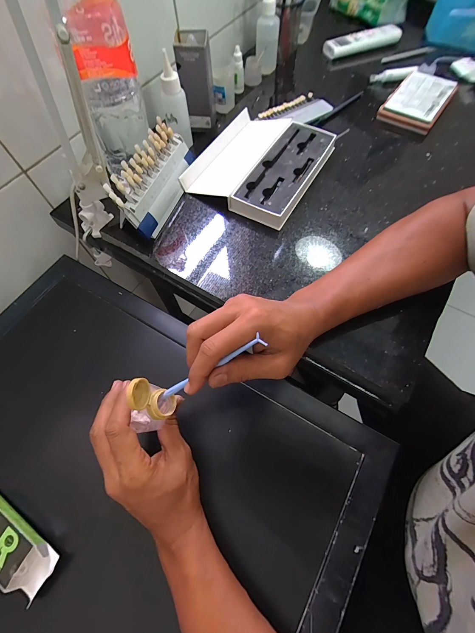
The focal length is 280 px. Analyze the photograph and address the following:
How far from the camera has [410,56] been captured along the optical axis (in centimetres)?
58.8

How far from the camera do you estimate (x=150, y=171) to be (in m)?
0.397

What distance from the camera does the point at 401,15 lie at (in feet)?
2.157

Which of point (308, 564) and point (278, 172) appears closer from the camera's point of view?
point (308, 564)

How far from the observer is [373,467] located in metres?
0.336

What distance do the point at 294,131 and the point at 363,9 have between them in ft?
1.540

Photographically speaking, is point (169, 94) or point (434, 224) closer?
point (434, 224)

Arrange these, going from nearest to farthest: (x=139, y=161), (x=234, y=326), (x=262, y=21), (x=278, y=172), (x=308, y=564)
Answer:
(x=234, y=326), (x=308, y=564), (x=139, y=161), (x=278, y=172), (x=262, y=21)

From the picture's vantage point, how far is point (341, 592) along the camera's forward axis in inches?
11.33

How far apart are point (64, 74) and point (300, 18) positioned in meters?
0.598

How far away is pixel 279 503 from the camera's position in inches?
13.11

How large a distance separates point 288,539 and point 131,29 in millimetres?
1007

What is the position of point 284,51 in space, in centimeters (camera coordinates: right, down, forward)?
(10.3, -58.9, 62.0)

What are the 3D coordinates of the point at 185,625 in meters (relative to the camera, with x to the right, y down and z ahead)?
(-0.046, 0.277, 0.250)

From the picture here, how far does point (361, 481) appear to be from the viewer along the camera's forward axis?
13.03 inches

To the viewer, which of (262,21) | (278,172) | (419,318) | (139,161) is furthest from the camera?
(262,21)

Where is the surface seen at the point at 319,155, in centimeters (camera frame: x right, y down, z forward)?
(13.0, -25.5, 44.2)

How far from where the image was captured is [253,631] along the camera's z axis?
0.249 m

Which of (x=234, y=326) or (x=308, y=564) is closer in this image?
(x=234, y=326)

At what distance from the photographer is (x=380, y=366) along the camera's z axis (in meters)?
0.533

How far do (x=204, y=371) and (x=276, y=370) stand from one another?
0.069 metres

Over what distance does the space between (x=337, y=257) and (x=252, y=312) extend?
20.5cm

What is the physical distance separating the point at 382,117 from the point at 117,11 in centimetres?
43.6
